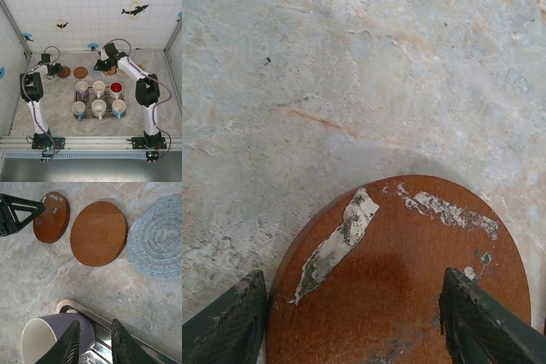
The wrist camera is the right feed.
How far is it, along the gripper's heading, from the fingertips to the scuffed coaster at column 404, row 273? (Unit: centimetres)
0.8 cm

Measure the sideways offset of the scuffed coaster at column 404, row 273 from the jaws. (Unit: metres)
right 0.018 m

